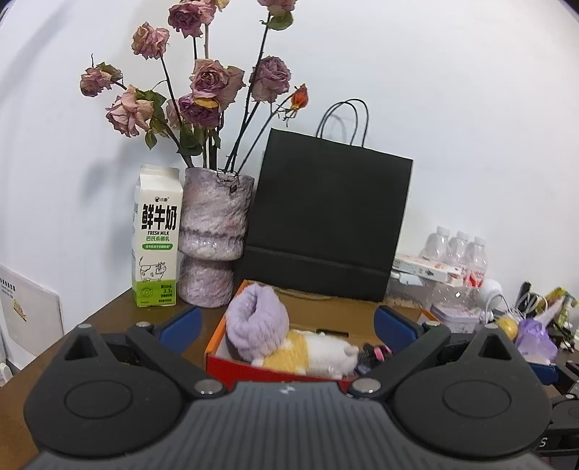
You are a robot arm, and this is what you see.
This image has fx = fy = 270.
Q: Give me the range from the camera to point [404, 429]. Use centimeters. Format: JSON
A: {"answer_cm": 4.3}
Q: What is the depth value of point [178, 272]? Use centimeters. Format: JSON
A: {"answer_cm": 47.6}
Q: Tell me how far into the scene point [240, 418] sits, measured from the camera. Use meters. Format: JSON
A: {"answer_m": 0.048}
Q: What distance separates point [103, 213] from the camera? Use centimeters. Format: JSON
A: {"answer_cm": 53.9}
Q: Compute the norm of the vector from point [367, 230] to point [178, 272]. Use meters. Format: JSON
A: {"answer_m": 0.349}
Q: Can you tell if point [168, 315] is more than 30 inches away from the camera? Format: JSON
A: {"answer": false}
